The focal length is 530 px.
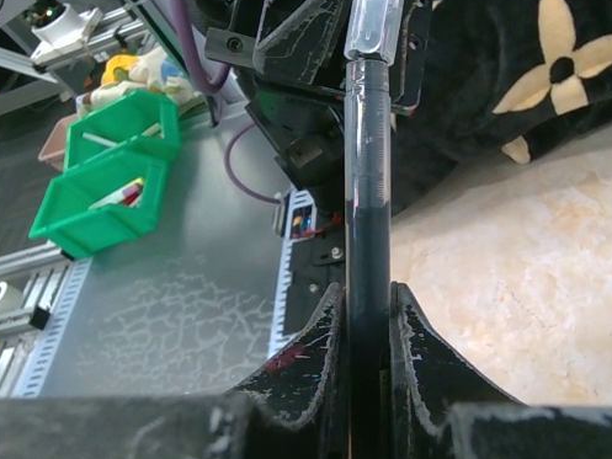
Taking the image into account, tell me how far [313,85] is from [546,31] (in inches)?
15.56

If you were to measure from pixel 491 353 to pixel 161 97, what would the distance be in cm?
70.8

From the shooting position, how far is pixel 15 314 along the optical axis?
0.830m

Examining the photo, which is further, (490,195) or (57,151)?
(57,151)

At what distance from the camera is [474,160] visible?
0.635 m

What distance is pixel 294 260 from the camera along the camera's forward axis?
2.208ft

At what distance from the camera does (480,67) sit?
0.518 m

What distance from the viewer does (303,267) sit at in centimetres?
65.9

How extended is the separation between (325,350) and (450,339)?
17.87 inches

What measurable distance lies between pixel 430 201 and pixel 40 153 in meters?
2.720

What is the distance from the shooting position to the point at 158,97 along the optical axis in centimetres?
94.6

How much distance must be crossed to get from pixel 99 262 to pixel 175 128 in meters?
0.249

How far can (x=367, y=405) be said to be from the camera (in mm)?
113

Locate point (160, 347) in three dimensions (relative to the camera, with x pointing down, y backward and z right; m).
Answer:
(0.145, -0.691, -0.175)

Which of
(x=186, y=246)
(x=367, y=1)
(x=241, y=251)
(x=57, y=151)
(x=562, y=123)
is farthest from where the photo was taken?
(x=57, y=151)

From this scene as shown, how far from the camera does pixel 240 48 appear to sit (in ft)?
0.630

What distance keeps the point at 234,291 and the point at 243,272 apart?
0.026 m

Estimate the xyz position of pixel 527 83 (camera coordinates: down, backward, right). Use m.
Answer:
(-0.148, -0.507, 0.223)

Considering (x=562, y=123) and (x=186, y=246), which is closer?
(x=562, y=123)

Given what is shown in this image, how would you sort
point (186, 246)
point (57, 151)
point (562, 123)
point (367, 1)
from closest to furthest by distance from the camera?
1. point (367, 1)
2. point (562, 123)
3. point (186, 246)
4. point (57, 151)

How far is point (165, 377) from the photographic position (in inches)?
26.02

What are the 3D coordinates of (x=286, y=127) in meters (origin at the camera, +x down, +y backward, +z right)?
(-0.060, -0.317, -0.010)

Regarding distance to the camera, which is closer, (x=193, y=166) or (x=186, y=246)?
(x=186, y=246)
